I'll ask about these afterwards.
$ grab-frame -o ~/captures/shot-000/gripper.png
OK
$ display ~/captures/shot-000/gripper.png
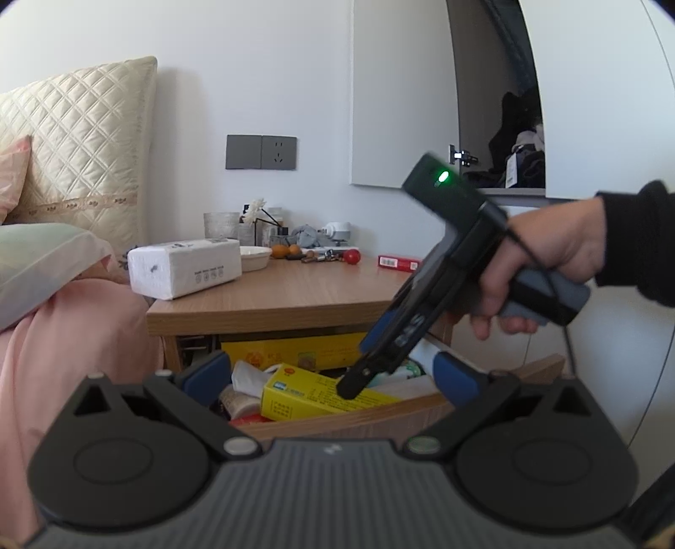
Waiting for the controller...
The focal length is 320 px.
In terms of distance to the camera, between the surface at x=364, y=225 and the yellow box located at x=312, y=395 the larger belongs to the surface at x=364, y=225.
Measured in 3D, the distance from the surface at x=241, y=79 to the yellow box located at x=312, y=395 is 73.6cm.
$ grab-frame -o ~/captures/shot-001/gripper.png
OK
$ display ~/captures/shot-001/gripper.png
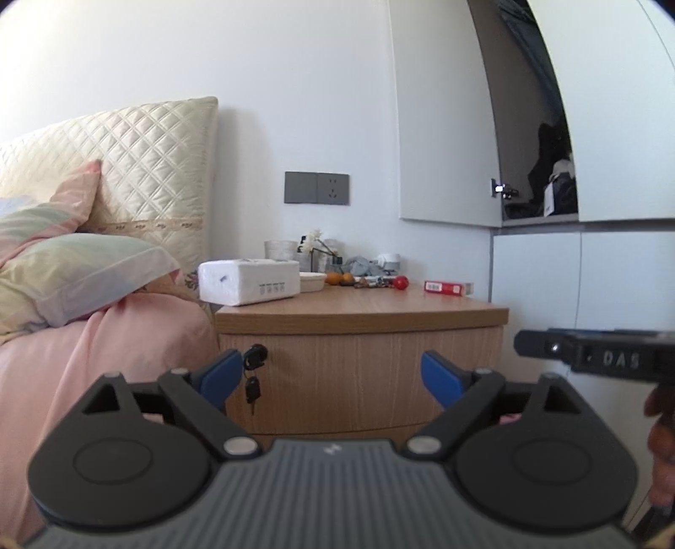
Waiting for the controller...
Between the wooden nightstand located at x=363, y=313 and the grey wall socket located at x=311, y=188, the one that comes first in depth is the wooden nightstand.
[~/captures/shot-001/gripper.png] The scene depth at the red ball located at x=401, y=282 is 63.3cm.
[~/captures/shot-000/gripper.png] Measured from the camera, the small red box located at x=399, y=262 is 54.1cm away.
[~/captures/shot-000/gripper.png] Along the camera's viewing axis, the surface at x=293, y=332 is 39.7cm out.
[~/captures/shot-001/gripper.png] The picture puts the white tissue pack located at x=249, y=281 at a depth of 40.3cm.
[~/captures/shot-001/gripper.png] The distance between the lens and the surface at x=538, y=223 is 71.5cm.
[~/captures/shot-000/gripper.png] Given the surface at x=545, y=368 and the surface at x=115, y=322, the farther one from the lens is the surface at x=115, y=322.
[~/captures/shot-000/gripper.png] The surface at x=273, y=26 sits 62.1cm from the camera.
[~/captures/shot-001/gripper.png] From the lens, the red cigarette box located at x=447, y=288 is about 55.9cm away.
